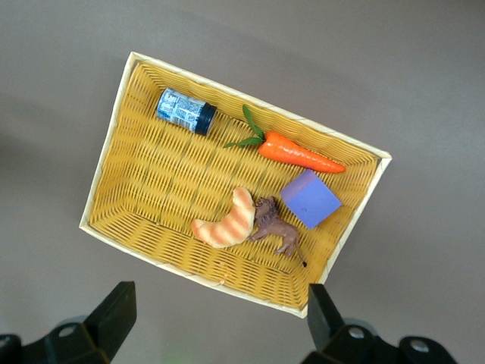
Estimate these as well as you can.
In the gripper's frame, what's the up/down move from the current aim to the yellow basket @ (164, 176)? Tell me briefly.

Target offset 3.3 cm up.

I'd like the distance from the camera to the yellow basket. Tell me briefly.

Depth: 49.4 cm.

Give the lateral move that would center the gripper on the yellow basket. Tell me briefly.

My estimate is 12.1 cm left.

